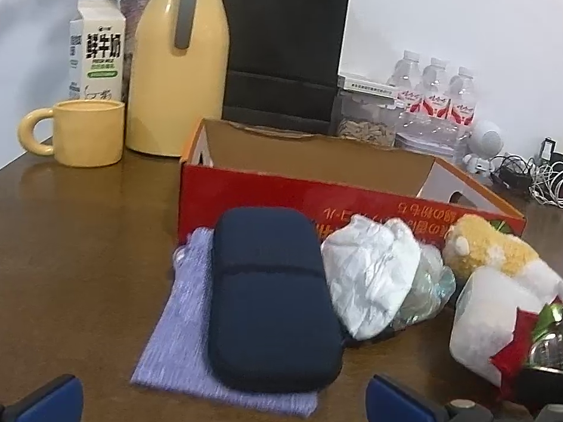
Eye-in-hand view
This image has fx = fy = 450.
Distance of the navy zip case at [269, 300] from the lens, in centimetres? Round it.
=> 25
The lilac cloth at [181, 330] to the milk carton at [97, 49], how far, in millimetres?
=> 549
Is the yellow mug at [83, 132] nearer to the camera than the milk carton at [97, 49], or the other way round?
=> yellow mug
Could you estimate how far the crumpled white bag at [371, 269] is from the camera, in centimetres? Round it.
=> 28
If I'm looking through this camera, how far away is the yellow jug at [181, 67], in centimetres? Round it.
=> 56
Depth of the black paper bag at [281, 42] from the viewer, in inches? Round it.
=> 26
